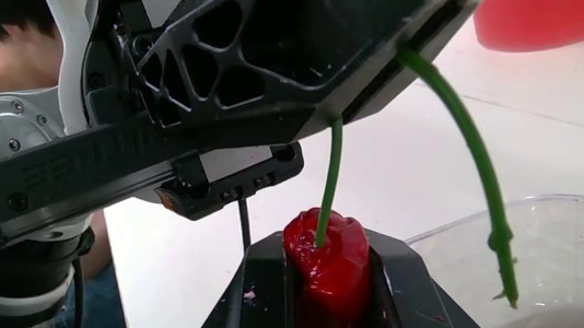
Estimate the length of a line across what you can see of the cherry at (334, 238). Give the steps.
Physical size: about 1.5 cm
Opposite edges: (285, 245), (366, 235)
Size in the image = sqrt((366 - 285)^2 + (245 - 235)^2) = 82 px
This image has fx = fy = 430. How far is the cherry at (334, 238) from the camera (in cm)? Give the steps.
Depth = focal length * physical size / size in the image = 430 * 1.5 / 82 = 7.9 cm
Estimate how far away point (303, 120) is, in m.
0.062
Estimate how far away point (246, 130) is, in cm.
6.9
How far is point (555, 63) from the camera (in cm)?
41.1
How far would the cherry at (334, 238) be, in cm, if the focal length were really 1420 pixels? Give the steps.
Depth = focal length * physical size / size in the image = 1420 * 1.5 / 82 = 26.0 cm
